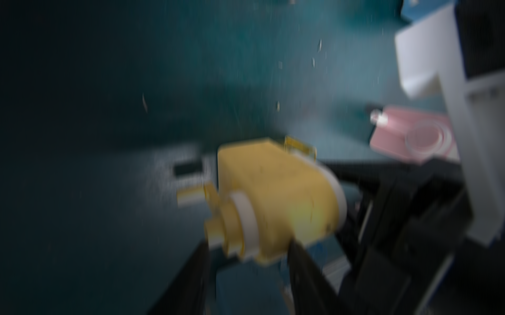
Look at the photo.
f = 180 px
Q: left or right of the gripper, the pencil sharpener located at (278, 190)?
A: Right, I think.
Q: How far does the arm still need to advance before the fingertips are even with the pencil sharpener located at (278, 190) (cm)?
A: 1.2 cm forward.
